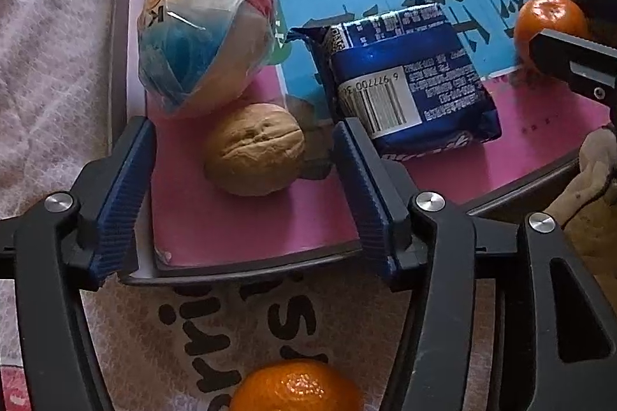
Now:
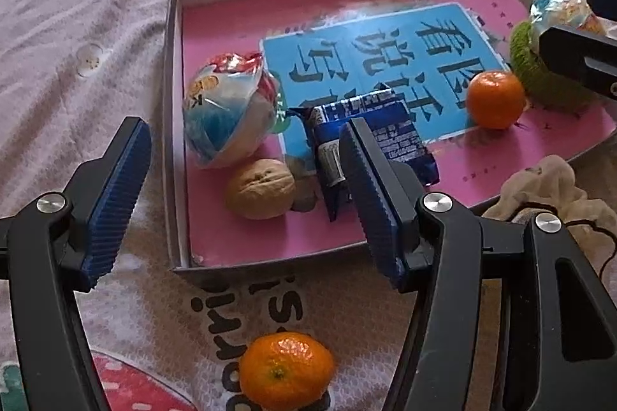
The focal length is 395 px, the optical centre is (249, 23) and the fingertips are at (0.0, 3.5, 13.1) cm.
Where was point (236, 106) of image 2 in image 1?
[214, 23]
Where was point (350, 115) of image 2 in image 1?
[383, 39]
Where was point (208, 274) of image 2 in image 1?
[181, 282]
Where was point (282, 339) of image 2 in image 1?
[291, 377]
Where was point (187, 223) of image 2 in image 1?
[149, 204]
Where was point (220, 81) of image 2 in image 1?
out of view
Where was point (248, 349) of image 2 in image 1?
[242, 382]
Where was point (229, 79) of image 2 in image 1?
out of view
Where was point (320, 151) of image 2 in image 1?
[343, 92]
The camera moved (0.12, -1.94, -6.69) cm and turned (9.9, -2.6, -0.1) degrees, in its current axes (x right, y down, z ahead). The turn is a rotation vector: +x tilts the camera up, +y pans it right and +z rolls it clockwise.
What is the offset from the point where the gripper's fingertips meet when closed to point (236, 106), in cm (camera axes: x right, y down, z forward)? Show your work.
Match in image 1: (214, 23)
Lens distortion: too large to triangulate
Depth by eye ≈ 18.9 cm
Right of the camera = (x - centre x) × depth / focal length = (236 - 249) × 18.9 / 395 = -0.6 cm
Down from the camera = (y - centre y) × depth / focal length = (106 - 23) × 18.9 / 395 = 4.0 cm
Offset = (right, down, depth) - fingertips = (-0.6, 4.0, 18.9) - (0.0, 3.5, 13.1) = (-0.6, 0.5, 5.8) cm
Would the fingertips close on that exact spot? no
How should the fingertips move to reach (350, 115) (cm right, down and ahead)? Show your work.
Match in image 1: (383, 39)
Lens distortion: small
With the camera's turn undone = (383, 39) rotated by (-9.9, 2.6, 0.1) degrees = (407, 110)
Disparity in x = 407 - 350 = 57 px
Pixels from centre = 407 - 249 = 158 px
Depth = (focal length × move right - pixels from centre × move ahead) / disparity = (395 × 0.12 - 158 × (-6.69)) / 57 = (47.4 - (-1057.02)) / 57 = 1104.42 / 57 = 19.4 cm
Right of the camera ≈ 5.3 cm
Down from the camera ≈ 4.7 cm
Offset = (right, down, depth) - fingertips = (5.3, 4.7, 19.4) - (0.0, 3.5, 13.1) = (5.3, 1.2, 6.3) cm
Would the fingertips close on that exact spot? no
